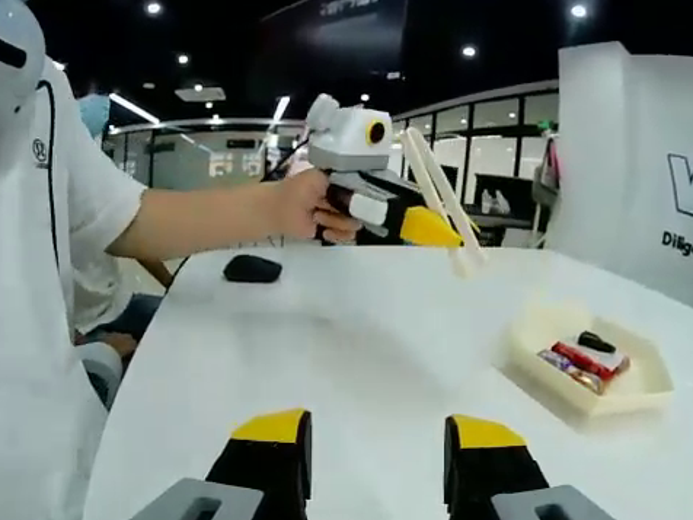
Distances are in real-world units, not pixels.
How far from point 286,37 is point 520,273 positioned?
977mm

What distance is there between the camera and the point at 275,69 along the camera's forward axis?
836mm

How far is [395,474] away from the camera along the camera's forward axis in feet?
0.507

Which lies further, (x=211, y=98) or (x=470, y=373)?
(x=211, y=98)

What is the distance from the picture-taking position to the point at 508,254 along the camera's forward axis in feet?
2.713

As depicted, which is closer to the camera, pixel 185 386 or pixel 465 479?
pixel 465 479

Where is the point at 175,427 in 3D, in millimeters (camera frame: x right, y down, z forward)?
(-127, 117, 173)

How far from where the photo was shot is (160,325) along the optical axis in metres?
0.312

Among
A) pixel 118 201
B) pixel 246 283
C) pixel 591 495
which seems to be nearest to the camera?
pixel 591 495

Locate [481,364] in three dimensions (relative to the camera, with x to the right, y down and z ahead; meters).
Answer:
(0.135, 0.105, 0.276)

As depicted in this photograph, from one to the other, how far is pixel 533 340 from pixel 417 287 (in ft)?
0.740

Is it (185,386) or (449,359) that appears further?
(449,359)

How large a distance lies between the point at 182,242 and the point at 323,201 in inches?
6.93

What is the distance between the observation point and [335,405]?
22.0 centimetres

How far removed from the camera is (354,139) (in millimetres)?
265

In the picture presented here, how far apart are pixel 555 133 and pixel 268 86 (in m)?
3.273

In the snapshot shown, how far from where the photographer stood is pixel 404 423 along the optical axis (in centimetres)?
20.1

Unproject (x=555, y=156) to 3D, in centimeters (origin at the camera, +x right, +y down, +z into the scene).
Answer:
(175.1, -91.9, 207.8)

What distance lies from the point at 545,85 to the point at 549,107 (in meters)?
0.282

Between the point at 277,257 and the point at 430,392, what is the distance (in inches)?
18.16

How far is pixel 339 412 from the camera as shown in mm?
211

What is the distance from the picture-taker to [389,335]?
1.097 ft

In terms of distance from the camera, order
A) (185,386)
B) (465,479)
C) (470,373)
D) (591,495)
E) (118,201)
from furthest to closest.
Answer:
(118,201)
(470,373)
(185,386)
(591,495)
(465,479)
